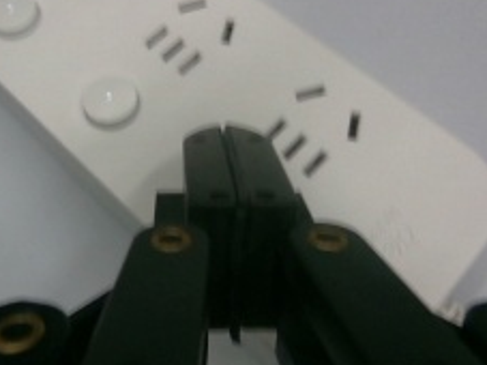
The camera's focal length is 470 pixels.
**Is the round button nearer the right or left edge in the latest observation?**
Left

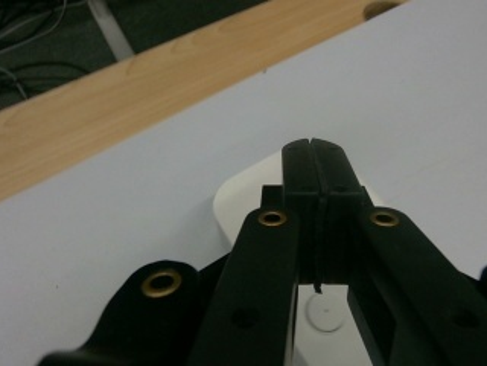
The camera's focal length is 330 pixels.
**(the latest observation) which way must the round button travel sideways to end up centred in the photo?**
Left

